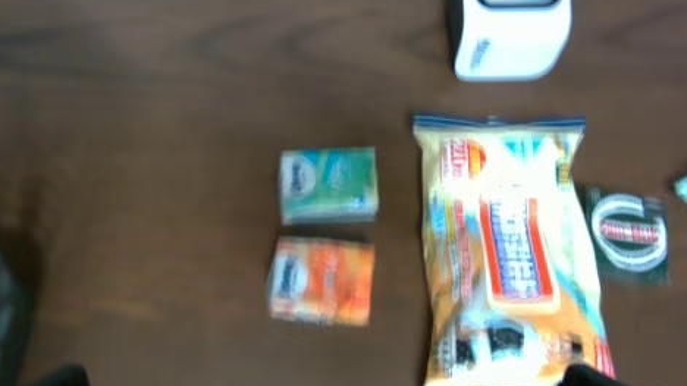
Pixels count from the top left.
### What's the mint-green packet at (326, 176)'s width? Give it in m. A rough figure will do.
0.07 meters

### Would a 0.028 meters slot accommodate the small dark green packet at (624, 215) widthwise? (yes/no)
No

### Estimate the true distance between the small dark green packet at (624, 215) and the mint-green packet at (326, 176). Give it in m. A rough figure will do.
0.23 meters

